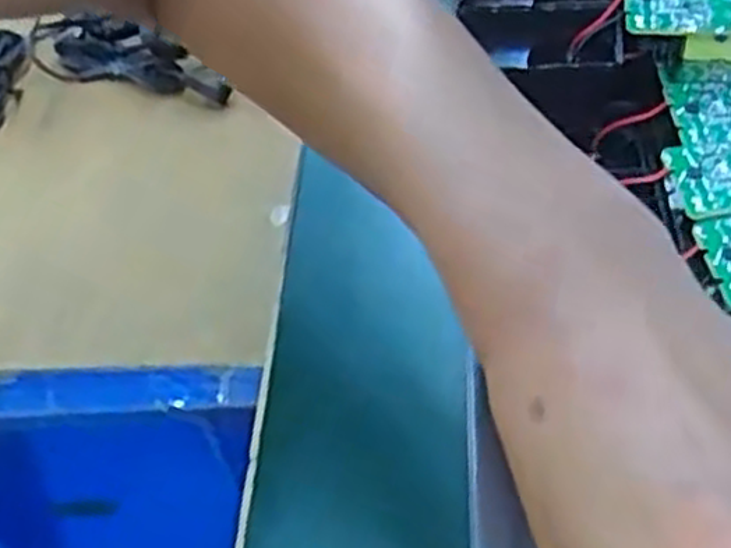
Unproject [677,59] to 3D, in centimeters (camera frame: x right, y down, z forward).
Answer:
(12.8, -8.9, 36.4)

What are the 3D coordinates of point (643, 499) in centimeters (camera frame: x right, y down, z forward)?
(5.3, 4.3, 17.1)

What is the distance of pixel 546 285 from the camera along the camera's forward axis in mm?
209

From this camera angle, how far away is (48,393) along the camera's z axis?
0.43m

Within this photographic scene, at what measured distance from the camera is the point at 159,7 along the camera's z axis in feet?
1.09

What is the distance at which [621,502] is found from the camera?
175mm

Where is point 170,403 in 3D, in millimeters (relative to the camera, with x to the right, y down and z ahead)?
(-77, 55, 431)

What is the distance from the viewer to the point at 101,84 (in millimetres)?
570

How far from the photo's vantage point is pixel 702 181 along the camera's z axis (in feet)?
1.04

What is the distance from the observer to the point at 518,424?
8.15 inches

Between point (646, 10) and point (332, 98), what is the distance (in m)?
0.15

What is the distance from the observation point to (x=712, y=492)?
0.17 metres

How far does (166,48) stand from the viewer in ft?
1.87
